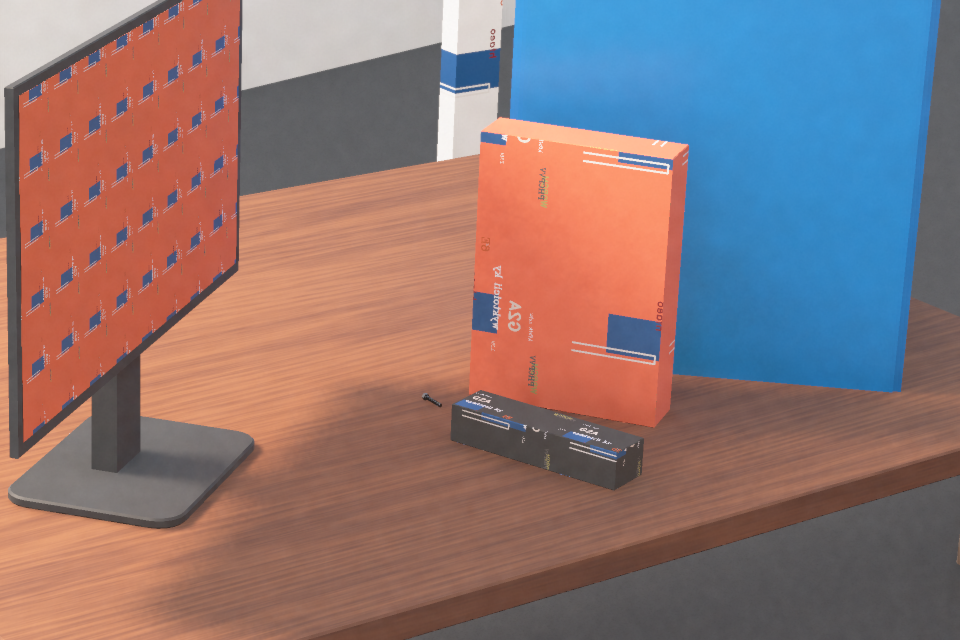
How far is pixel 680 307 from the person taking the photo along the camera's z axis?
9.384ft

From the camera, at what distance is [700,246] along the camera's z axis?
2836mm

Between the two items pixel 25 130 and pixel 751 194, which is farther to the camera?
pixel 751 194

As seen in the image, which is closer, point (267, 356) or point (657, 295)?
point (657, 295)

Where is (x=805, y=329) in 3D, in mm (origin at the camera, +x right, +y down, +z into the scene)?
(331, 10, 2853)

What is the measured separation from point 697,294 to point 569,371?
0.181 m

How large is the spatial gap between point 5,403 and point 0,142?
3079mm

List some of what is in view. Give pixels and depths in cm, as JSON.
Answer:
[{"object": "monitor", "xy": [120, 255], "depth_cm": 246.9}]

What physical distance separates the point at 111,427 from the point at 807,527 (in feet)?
5.899

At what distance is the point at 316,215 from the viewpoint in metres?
3.326

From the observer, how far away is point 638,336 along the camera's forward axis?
8.926 feet

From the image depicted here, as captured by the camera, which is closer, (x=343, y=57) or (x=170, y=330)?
(x=170, y=330)

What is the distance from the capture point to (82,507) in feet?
8.157

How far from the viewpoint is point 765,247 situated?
2828 mm

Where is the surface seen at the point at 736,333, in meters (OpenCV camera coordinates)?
(0.262, 0.014, 2.863)

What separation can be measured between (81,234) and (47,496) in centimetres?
26.8

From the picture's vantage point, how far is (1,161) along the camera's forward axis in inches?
222.63

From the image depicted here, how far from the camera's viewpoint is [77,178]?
92.60 inches
